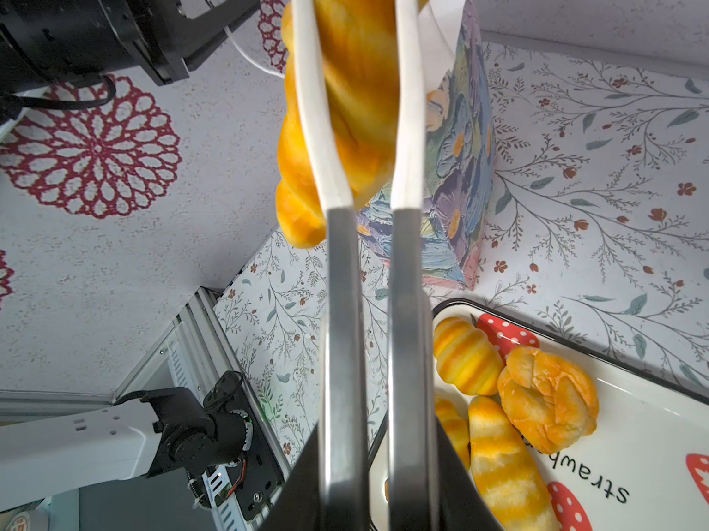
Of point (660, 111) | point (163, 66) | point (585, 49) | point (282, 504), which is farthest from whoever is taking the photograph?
point (585, 49)

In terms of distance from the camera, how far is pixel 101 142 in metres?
0.48

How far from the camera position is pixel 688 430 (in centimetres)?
25.6

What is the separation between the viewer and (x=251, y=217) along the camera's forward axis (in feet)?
2.24

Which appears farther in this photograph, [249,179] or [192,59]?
[249,179]

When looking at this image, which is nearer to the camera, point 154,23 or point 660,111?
point 154,23

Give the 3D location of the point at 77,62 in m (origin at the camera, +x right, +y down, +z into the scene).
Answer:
(-0.179, -0.124, 0.213)

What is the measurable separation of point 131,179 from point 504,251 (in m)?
0.58

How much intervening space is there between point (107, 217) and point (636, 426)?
74.2cm

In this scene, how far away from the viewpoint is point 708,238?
29.2 centimetres

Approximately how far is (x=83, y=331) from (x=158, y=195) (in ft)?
0.91

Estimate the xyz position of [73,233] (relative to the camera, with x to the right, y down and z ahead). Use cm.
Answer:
(-43.4, -4.8, 51.9)

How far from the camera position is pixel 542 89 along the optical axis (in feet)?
1.47

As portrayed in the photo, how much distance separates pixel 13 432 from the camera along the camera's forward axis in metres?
0.30

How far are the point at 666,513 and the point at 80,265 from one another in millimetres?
798

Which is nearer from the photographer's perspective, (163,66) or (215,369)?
(163,66)

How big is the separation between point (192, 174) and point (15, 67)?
15.00 inches

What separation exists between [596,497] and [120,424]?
47.1 cm

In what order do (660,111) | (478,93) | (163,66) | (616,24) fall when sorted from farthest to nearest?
(616,24), (660,111), (478,93), (163,66)

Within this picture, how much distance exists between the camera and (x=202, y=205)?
610 mm

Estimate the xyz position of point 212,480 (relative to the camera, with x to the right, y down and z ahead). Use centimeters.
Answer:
(-21.2, 30.5, 50.1)

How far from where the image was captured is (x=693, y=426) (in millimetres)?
255

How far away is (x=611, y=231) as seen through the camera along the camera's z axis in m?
0.34
